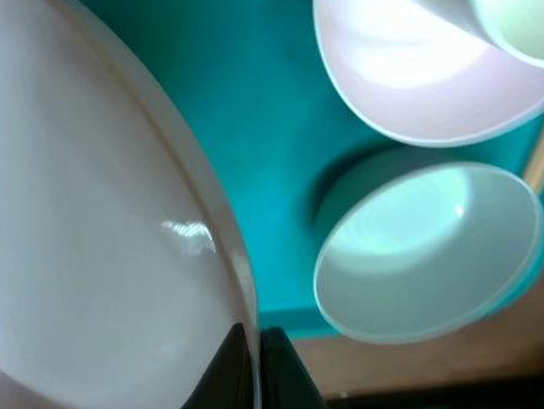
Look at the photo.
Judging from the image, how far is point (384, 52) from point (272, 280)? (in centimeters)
My estimate is 15 centimeters.
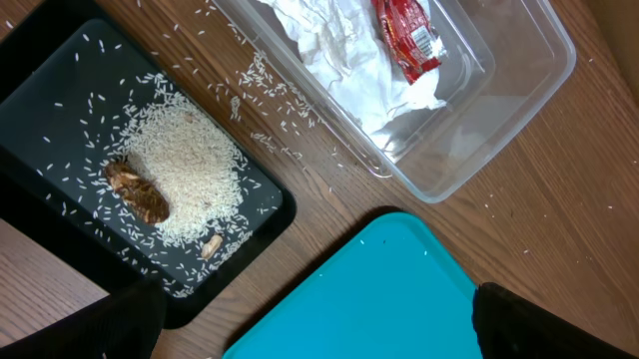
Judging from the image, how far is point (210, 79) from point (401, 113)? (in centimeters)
My estimate is 20 centimeters.
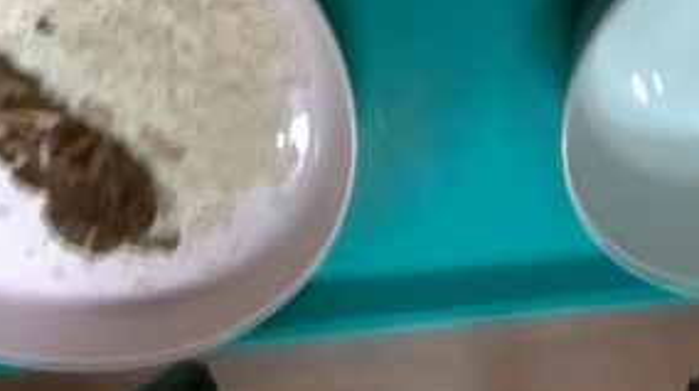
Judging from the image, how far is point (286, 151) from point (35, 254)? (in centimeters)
My estimate is 10 centimeters.
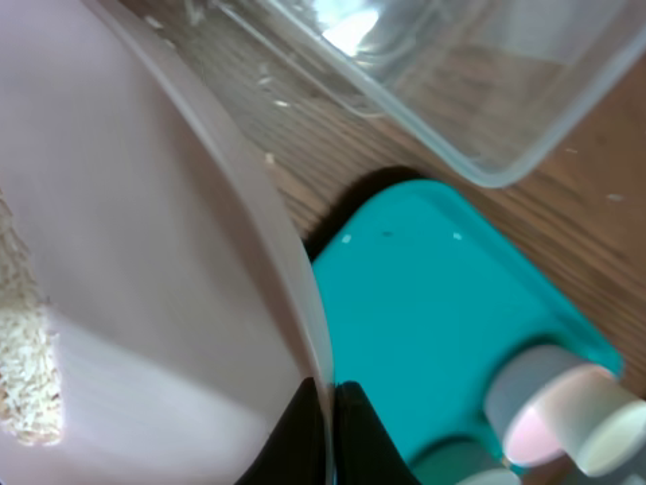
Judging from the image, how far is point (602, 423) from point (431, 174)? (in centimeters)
My estimate is 25 centimeters.
